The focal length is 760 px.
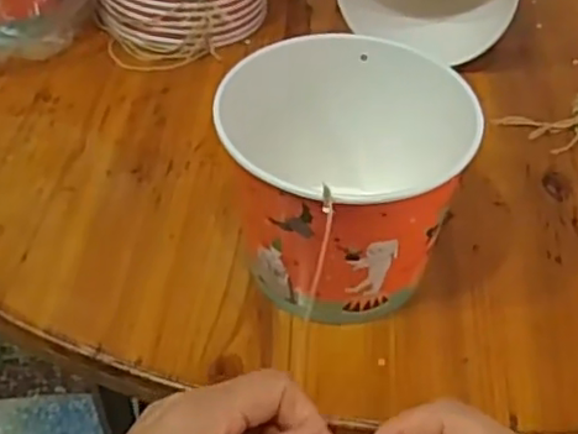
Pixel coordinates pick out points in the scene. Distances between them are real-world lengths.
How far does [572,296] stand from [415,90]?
7.39 inches

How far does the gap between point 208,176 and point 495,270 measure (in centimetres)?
23.7

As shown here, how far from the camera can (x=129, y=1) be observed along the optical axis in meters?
0.73

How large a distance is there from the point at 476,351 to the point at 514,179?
181 mm

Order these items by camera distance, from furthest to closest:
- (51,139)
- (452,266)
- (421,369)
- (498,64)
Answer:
(498,64), (51,139), (452,266), (421,369)

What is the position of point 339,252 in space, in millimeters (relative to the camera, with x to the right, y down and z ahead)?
(31, 21, 456)

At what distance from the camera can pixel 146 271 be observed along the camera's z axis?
1.804ft

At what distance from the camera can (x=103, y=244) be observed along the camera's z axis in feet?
1.87

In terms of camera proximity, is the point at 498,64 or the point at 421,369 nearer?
the point at 421,369

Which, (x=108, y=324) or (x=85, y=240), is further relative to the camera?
(x=85, y=240)

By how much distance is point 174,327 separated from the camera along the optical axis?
515mm

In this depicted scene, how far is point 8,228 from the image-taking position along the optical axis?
58.0 centimetres

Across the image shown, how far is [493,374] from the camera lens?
0.49 metres

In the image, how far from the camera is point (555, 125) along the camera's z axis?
0.67 metres

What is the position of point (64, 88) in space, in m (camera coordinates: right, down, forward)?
(-0.199, -0.115, 0.704)

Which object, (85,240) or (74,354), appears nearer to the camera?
(74,354)

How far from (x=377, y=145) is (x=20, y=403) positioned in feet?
3.31

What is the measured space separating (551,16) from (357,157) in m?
0.38

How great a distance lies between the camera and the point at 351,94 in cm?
55.1

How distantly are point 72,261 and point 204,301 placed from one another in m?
0.10

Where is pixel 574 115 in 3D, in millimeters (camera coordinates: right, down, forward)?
(261, -92, 674)

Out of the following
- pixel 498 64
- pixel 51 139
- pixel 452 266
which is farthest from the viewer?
pixel 498 64

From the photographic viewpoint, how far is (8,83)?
0.71 meters
